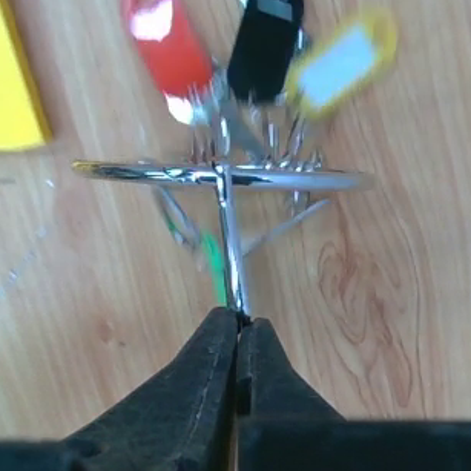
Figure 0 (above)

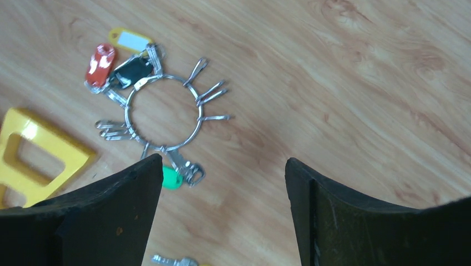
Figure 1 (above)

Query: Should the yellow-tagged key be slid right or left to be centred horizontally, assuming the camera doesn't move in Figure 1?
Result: Right.
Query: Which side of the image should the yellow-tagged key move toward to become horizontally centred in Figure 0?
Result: Left.
